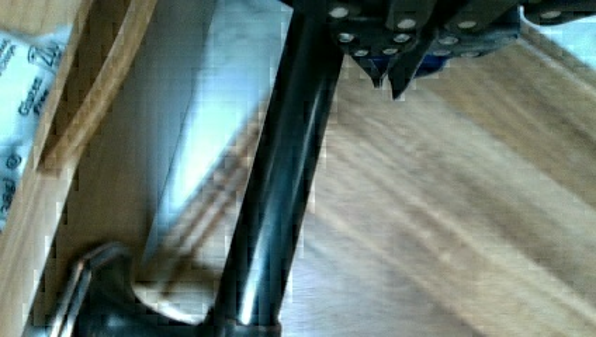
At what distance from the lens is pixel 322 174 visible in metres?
0.212

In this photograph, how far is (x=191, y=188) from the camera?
8.52 inches

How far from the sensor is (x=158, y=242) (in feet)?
0.671

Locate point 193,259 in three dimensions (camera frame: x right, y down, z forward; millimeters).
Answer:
(-52, 45, 203)

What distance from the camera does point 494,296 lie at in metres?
0.213

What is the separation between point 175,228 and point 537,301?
181mm

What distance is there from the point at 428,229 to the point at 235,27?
5.71 inches

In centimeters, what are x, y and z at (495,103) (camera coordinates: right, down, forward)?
(9.8, -3.1, 22.4)

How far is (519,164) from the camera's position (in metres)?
0.222

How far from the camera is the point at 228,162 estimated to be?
21.5cm

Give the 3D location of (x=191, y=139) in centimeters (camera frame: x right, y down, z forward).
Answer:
(-5.8, -1.2, 22.2)

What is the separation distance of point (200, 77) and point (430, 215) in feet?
0.450

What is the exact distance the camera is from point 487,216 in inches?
8.53

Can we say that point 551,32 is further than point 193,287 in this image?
Yes

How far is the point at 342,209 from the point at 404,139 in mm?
47

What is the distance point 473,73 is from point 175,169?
0.526ft

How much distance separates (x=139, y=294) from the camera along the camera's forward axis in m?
0.200

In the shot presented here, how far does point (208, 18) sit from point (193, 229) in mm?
108

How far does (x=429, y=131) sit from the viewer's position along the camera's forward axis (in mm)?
219
